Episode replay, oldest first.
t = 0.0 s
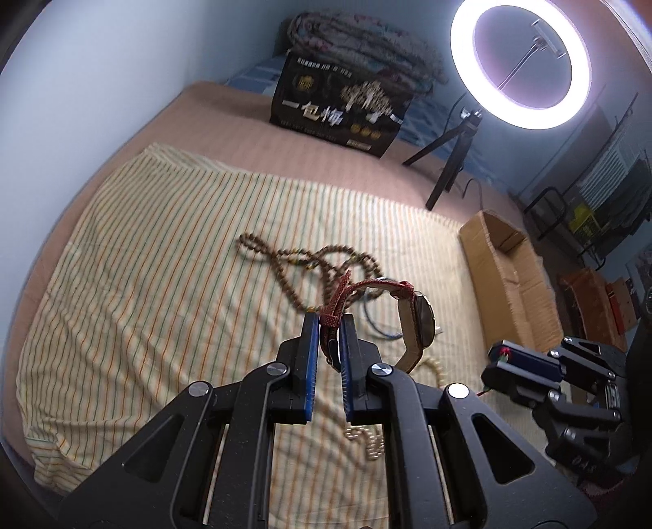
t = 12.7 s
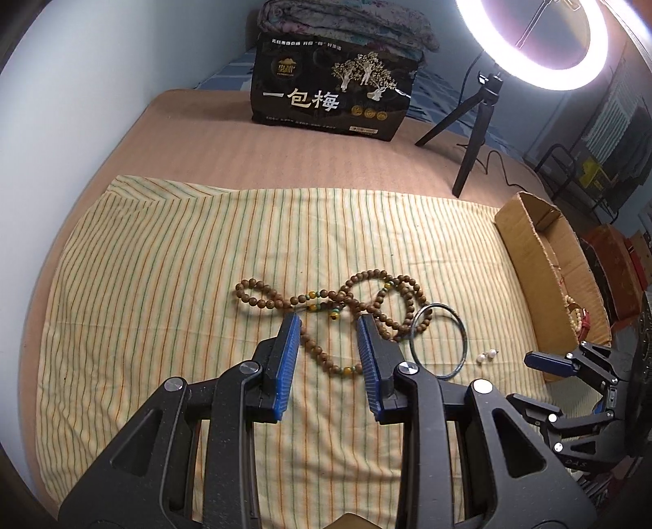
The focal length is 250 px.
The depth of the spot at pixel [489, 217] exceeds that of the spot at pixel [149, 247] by 13.3 cm.
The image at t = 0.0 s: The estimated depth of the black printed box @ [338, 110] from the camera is 39.1 cm.
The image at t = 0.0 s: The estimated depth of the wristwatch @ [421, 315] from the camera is 11.9 cm.
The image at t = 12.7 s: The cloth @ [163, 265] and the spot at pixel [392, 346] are 19.2 cm apart.
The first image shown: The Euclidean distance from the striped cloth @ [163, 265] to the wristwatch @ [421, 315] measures 23.0 cm.
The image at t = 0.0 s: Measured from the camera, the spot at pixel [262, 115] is 42.1 cm away.
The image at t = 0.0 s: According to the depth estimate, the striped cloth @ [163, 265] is 21.1 cm from the camera.
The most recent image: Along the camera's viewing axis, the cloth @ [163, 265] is 18.4 cm out.
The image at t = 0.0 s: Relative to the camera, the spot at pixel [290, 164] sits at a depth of 35.9 cm.
